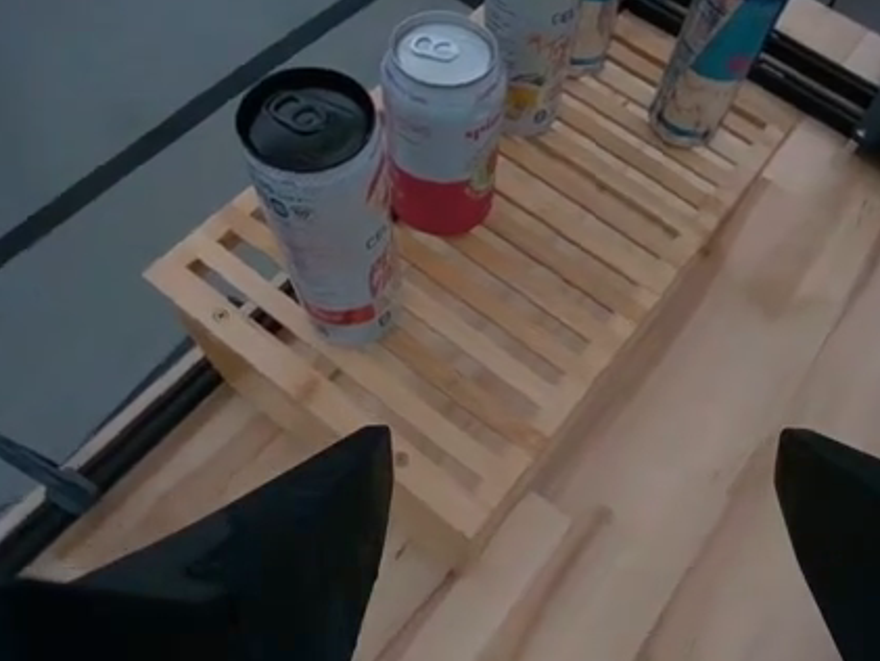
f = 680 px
In camera coordinates, the black lid near (308,109) has a depth of 272 millimeters.
The physical width of the black lid near (308,109) comes out to 54 millimeters.
